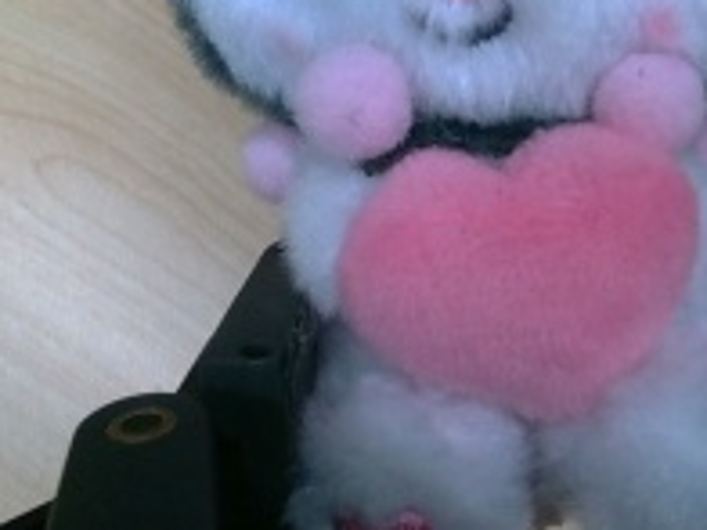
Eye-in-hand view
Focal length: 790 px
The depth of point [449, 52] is 6.0 centimetres.
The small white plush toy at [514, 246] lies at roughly 5.6 centimetres from the camera.
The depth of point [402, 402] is 6.2 centimetres.
